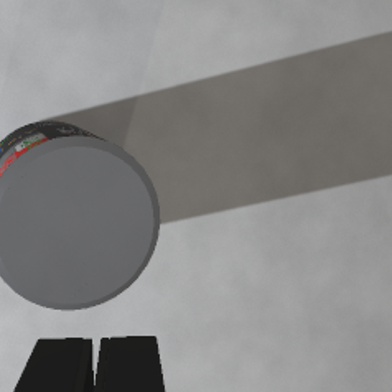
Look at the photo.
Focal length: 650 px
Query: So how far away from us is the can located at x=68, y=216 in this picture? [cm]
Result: 26.9 centimeters
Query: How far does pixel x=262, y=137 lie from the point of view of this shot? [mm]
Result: 412 millimeters
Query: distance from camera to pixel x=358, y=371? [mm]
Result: 464 millimeters
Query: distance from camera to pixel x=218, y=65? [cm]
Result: 39.4 centimeters
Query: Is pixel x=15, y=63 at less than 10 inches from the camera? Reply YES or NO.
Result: NO
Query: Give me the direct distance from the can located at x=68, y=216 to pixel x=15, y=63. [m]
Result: 0.129 meters
